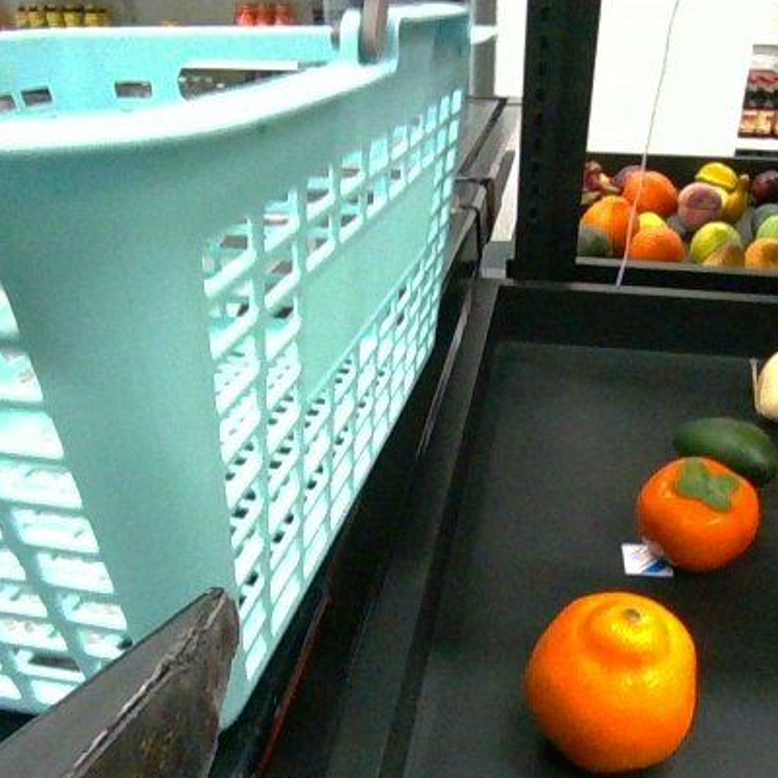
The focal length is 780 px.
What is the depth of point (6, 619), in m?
0.220
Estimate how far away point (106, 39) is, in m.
0.438
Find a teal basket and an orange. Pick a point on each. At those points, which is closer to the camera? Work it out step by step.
Teal basket: at (148, 333), depth ≈ 16.1 cm
Orange: at (613, 679), depth ≈ 40.6 cm
Compare the depths: 16.1 < 40.6
Closer to the camera: teal basket
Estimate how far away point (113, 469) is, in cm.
17.6
